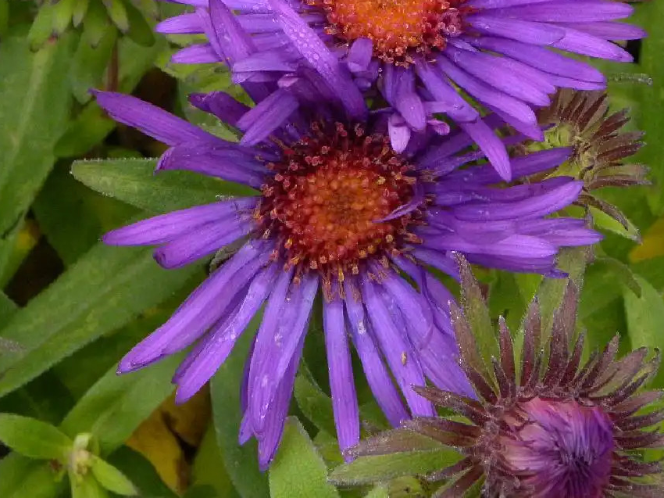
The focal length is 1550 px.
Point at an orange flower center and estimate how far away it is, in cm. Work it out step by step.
Location: (337, 202)
Opposite edges: (289, 266), (386, 139)
Size in pixels = √((386 − 289)² + (266 − 139)²) = 160 px
Physical size ≈ 1.2 cm
Distance = focal length × physical size / size in pixels = 1550 × 1.2 / 160 = 11.6 cm
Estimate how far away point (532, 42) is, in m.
0.111
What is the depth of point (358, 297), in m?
0.120
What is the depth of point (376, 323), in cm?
11.9
